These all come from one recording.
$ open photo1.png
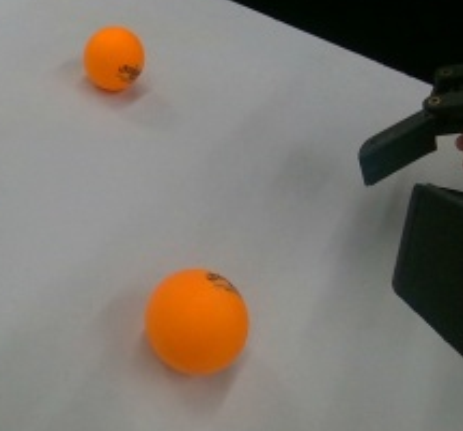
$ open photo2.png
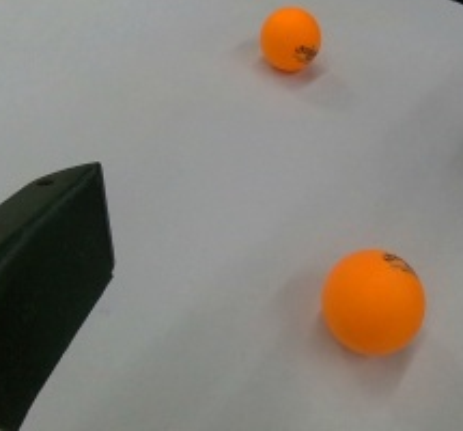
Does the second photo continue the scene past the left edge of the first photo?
yes
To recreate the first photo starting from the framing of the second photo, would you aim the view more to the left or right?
right
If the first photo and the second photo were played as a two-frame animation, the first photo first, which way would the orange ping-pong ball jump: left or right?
right
